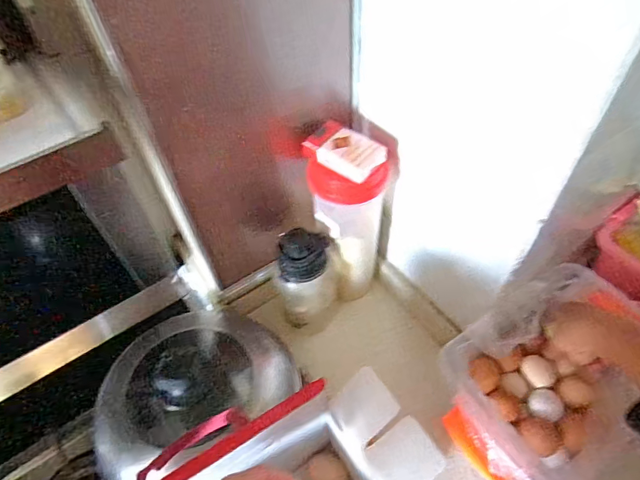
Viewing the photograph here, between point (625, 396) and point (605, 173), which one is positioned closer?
point (625, 396)

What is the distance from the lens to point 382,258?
2.281 ft

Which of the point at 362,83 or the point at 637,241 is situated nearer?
the point at 362,83

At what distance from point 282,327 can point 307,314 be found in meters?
0.06

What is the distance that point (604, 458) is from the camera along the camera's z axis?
0.49 m

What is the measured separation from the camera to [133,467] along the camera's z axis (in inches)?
18.97

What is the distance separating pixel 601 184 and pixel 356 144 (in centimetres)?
43.4

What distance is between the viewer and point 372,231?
59.8 centimetres

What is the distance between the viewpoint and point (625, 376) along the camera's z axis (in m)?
0.49

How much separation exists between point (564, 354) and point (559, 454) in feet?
0.40

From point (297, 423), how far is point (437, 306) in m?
0.27

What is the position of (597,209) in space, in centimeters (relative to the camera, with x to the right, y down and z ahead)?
(44.7, -5.0, 64.6)

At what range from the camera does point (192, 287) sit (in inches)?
27.86

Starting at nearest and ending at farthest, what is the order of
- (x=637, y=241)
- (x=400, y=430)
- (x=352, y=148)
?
1. (x=400, y=430)
2. (x=352, y=148)
3. (x=637, y=241)

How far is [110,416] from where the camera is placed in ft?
1.70

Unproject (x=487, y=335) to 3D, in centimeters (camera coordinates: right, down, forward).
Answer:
(20.2, 11.5, 49.2)

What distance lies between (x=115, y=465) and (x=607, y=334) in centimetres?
61.6

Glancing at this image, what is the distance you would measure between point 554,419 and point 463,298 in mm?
180

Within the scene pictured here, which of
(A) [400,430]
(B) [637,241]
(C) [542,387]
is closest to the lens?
(A) [400,430]

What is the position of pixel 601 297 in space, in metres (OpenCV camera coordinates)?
(0.371, 0.075, 0.527)

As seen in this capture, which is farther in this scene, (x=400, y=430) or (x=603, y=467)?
(x=603, y=467)

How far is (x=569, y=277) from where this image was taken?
55.1 centimetres

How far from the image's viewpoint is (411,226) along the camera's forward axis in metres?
0.62
